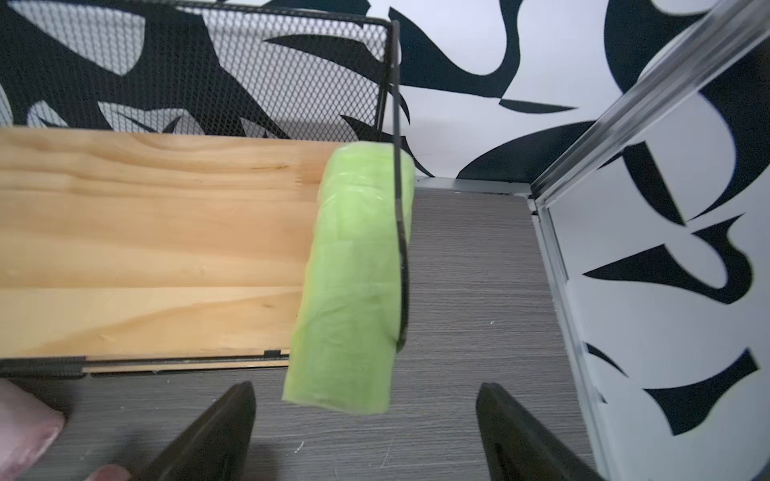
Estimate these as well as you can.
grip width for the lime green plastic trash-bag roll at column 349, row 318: 4.8 cm
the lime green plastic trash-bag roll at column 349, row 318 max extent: 13.5 cm
